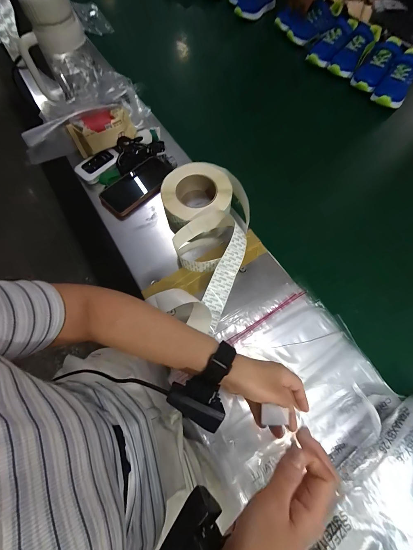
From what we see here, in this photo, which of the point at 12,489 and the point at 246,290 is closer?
the point at 12,489

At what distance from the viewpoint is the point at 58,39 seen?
1.615 ft

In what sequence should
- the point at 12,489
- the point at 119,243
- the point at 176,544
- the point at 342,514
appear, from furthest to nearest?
1. the point at 119,243
2. the point at 342,514
3. the point at 176,544
4. the point at 12,489

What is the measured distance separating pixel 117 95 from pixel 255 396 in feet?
2.16

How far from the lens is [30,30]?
0.47 m

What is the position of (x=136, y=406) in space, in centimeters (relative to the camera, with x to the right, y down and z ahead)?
(-11.4, 21.3, 37.7)

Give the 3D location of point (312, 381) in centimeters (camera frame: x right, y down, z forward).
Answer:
(16.2, 16.4, 36.0)

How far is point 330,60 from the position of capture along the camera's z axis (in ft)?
2.28

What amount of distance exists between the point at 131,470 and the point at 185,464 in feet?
0.43

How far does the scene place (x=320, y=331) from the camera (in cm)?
38.4

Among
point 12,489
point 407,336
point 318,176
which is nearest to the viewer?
point 12,489

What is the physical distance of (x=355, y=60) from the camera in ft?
2.21

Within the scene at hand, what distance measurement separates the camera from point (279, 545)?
195 millimetres

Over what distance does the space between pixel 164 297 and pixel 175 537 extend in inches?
11.27

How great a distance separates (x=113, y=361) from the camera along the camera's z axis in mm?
456

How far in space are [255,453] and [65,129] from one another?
0.70 meters

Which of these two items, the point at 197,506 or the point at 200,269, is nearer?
the point at 197,506

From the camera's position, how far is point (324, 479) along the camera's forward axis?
0.21 metres

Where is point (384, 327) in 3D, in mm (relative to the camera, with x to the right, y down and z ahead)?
(553, 164, 737)

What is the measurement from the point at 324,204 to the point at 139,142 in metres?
0.74

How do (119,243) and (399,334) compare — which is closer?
(119,243)

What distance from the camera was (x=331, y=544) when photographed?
0.835 feet

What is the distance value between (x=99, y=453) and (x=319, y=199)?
1005 millimetres
